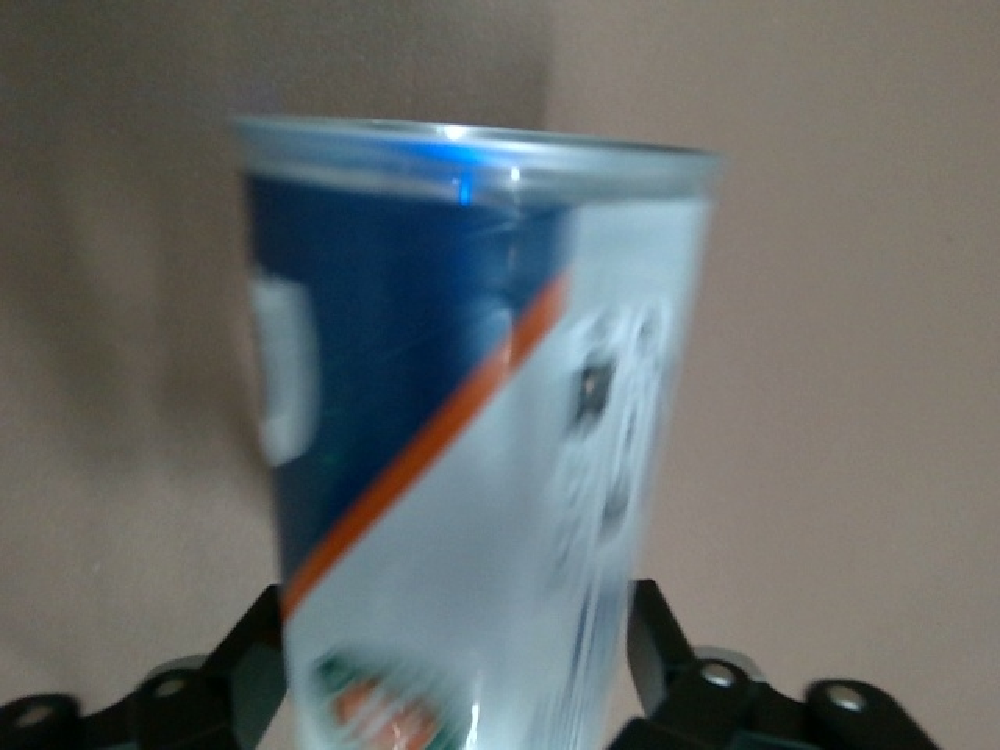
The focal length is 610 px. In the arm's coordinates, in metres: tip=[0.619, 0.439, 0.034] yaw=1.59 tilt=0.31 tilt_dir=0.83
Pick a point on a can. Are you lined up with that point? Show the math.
Can: at (474, 292)
Where the gripper would land: (463, 597)
Offset right in the picture ≈ -0.002 m
Offset up in the picture ≈ 0.091 m
Picture right, in the arm's axes = (cos(yaw), sin(yaw)) = (cos(1.59), sin(1.59)) = (-0.019, 1.000)
Picture up, in the arm's axes = (-sin(yaw), cos(yaw)) = (-1.000, -0.019)
Move = offset right * picture right + offset up * picture up = -0.002 * (-0.019, 1.000) + 0.091 * (-1.000, -0.019) = (-0.091, -0.004) m
Goal = tip + move = (0.619, 0.439) + (-0.091, -0.004) = (0.528, 0.435) m
Length of the move = sqrt((-0.091)^2 + (-0.004)^2) = 0.091 m
Lined up (within 0.02 m)? 0.091 >= 0.02, so no
